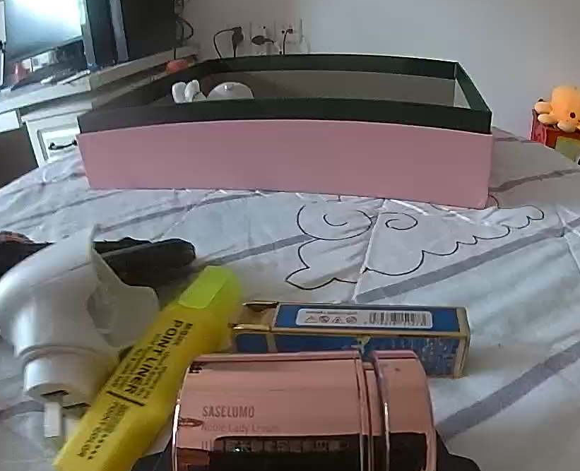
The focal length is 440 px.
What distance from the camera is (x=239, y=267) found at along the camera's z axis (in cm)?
19.9

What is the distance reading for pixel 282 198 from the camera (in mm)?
261

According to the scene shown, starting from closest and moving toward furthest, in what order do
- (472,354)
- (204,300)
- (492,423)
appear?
1. (492,423)
2. (472,354)
3. (204,300)

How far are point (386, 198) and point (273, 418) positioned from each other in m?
0.193

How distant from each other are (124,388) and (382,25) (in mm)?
1313

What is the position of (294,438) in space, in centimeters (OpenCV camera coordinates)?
(0.1, 4.0, 8.0)

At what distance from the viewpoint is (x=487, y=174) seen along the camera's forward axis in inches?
9.09

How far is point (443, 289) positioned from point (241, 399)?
11.4 cm

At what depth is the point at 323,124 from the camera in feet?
0.802

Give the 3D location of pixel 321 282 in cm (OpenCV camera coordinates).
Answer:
(1.4, 2.0, 18.5)

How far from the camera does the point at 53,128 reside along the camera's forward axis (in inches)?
41.78

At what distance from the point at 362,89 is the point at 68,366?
0.405 m

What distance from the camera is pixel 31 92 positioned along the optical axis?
1055 mm

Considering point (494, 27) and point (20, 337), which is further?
point (494, 27)

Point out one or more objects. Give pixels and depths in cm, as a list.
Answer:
- blue carton (354, 331): 13.2 cm
- pink box (287, 161): 26.2 cm
- round bench (558, 306): 15.7 cm
- jar (300, 446): 7.9 cm
- yellow marker (152, 373): 13.0 cm

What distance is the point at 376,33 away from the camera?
121.1cm

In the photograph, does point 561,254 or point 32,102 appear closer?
point 561,254

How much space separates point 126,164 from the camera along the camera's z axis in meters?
0.294
